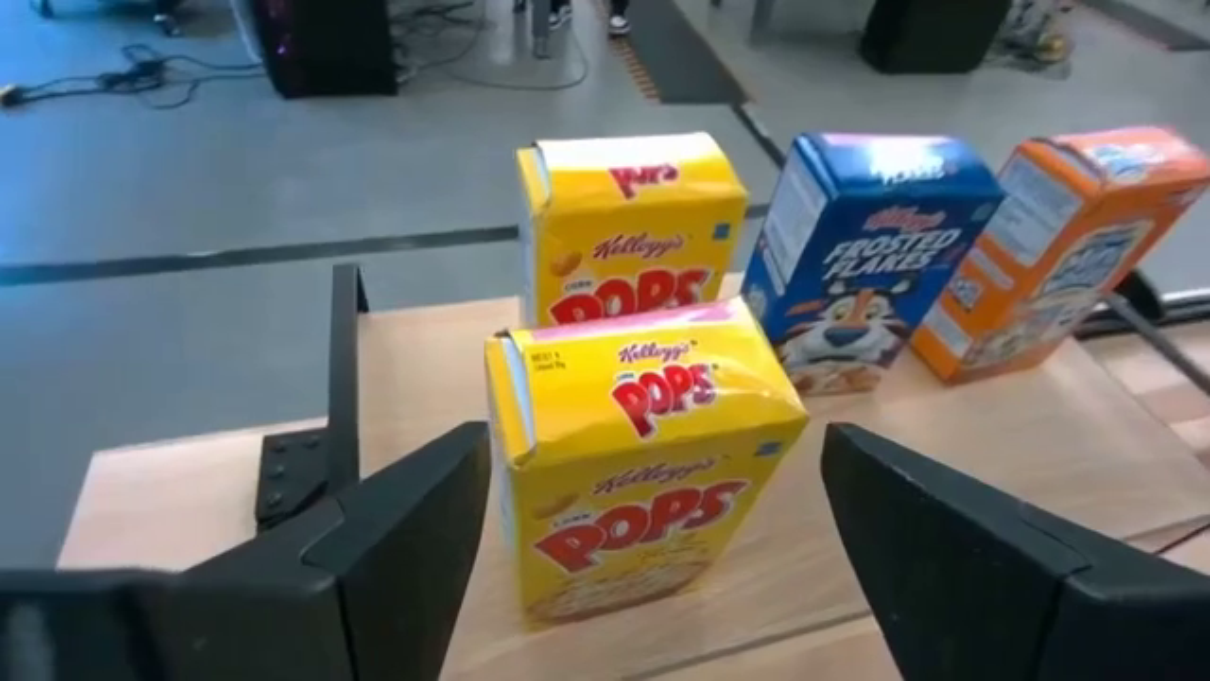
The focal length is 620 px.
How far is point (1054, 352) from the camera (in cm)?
34.7
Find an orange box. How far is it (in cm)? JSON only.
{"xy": [1103, 188], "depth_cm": 23.5}
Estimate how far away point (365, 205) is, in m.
2.009
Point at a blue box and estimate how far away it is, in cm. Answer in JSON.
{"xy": [883, 205], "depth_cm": 22.2}
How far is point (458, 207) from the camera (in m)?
2.045
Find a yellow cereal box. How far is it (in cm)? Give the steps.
Position in the image: (649, 415)
Edges: (502, 483), (797, 435)
Size in pixels = sqrt((797 - 502)^2 + (483 - 435)^2) = 299 px
Real size: about 7.4 cm
Depth = focal length * real size / size in pixels = 620 * 7.4 / 299 = 15.3 cm
